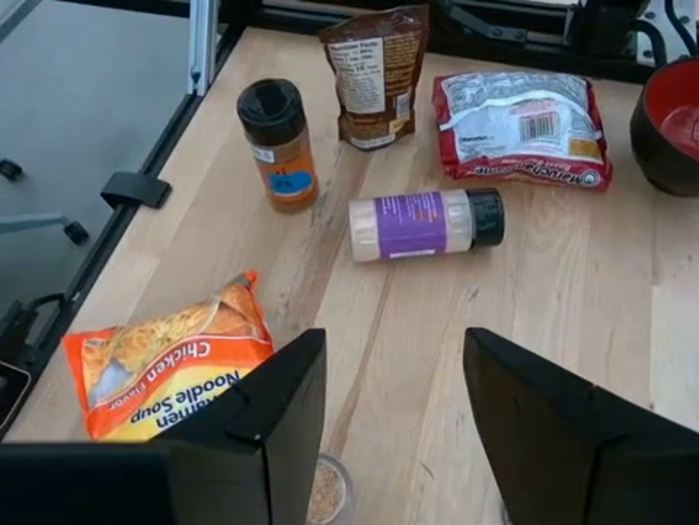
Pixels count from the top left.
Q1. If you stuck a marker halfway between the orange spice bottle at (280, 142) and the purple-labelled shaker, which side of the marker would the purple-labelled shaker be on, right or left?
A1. Right

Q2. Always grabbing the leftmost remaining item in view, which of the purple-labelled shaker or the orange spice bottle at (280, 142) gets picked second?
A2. The purple-labelled shaker

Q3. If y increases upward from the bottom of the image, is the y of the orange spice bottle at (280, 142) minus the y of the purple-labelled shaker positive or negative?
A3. Positive

